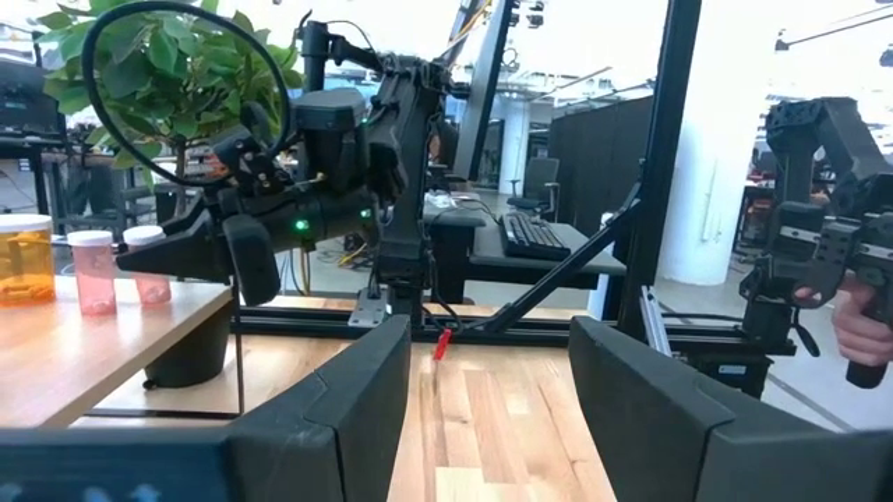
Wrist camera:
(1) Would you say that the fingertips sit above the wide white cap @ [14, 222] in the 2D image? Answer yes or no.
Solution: no
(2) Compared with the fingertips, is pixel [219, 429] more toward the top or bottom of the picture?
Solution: bottom
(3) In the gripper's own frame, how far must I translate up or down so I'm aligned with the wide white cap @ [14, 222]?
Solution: 1.5 inches down
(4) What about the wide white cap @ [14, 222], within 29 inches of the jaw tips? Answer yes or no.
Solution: yes
